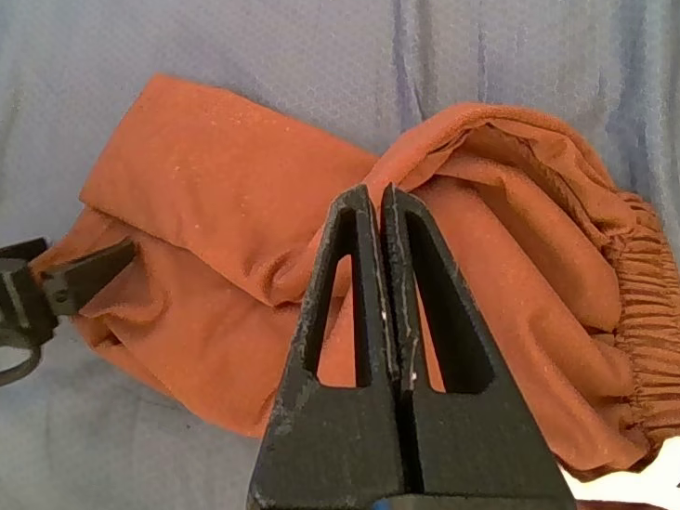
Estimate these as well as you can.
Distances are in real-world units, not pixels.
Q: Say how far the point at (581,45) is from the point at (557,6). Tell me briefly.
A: I get 1.4 inches.
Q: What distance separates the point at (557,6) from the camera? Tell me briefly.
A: Approximately 15.4 inches.
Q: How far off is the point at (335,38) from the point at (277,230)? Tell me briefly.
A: 6.6 inches or so.
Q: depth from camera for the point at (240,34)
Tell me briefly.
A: Approximately 18.2 inches.
